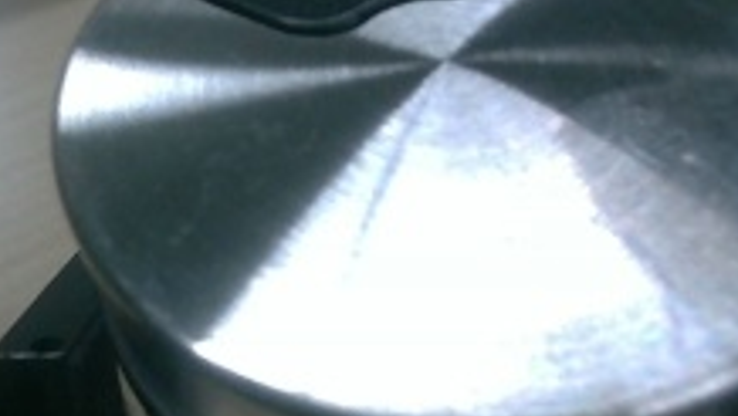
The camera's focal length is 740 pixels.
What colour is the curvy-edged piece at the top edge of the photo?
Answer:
The curvy-edged piece at the top edge is black.
depth from camera for the brushed-metal lid at (451, 143)
[cm] Number only.
Answer:
6.4
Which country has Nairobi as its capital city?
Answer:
Nairobi is the capital city of Kenya.
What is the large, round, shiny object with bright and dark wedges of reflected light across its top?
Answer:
A brushed-metal lid
Estimate the true distance between point (661, 106) and point (712, 160). [cm] Number only.
Answer:
0.7
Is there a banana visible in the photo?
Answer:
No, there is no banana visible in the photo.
distance from the brushed-metal lid at (451, 143) to point (120, 164) (cm)? Number only.
Answer:
2.9
